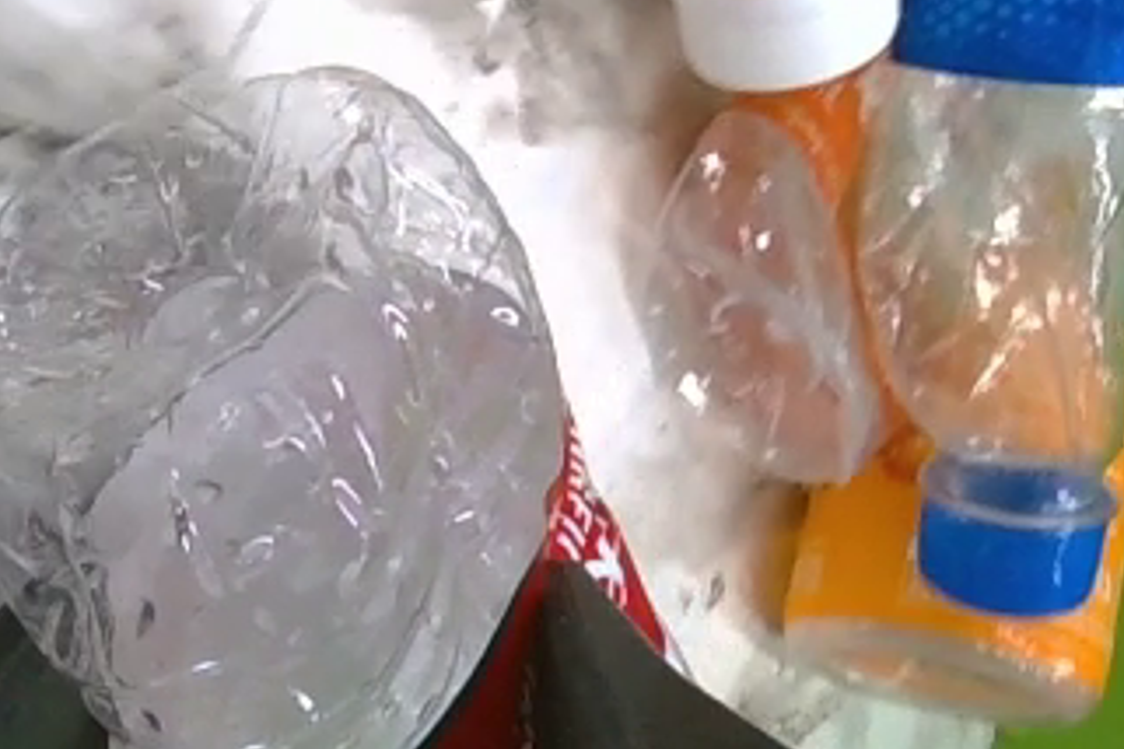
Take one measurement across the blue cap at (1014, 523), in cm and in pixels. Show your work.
Actual span: about 2.6 cm
Opposite edges: (1003, 612), (1022, 466)
Span in the image = sqrt((1022 - 1003)^2 + (612 - 466)^2) = 147 px
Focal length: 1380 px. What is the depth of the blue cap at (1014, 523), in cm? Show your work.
Distance from the camera = focal length * actual span / span in the image = 1380 * 2.6 / 147 = 24.4 cm
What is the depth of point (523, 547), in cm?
12.6
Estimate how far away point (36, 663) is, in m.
0.111
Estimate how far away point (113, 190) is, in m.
0.114
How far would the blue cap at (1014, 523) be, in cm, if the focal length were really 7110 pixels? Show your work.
Distance from the camera = focal length * actual span / span in the image = 7110 * 2.6 / 147 = 125.8 cm
